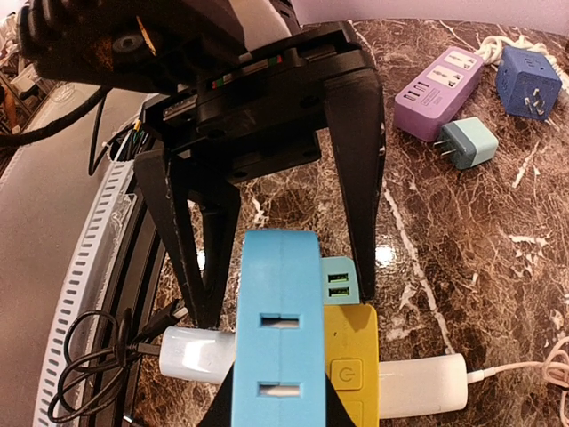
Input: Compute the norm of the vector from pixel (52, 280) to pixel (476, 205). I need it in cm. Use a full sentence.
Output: The estimated distance from pixel (476, 205) to pixel (52, 280) is 43.3 centimeters.
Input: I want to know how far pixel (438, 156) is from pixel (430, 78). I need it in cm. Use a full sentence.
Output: Between pixel (438, 156) and pixel (430, 78), the distance is 9.0 centimeters.
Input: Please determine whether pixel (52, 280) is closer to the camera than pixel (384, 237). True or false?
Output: false
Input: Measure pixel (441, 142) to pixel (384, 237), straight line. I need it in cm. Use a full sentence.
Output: Taking depth into account, pixel (441, 142) and pixel (384, 237) are 11.1 centimeters apart.
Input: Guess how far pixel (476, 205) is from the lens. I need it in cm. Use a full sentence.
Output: The estimated depth of pixel (476, 205) from the camera is 22.0 centimeters.
